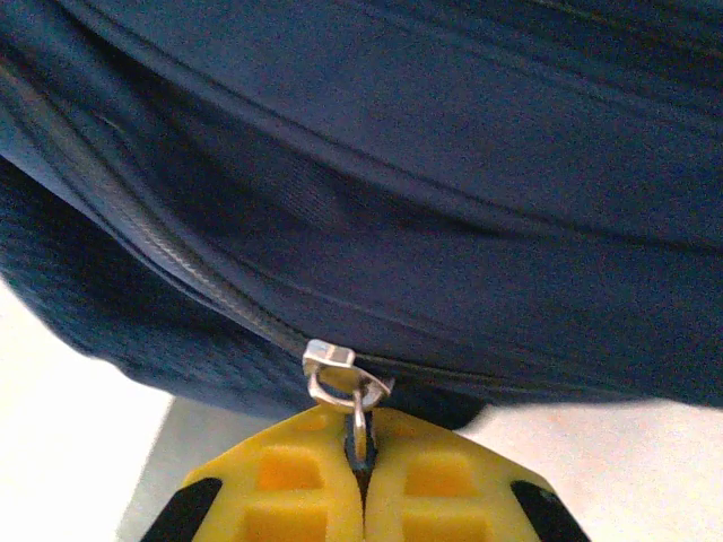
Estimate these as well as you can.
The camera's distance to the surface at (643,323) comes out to 8.1 cm.
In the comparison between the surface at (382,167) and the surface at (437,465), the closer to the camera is the surface at (437,465).
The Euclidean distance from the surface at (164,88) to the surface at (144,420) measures 15.3 cm.
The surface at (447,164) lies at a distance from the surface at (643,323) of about 4.7 cm.
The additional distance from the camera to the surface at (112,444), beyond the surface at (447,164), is 11.8 cm.
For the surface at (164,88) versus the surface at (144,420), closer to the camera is the surface at (164,88).
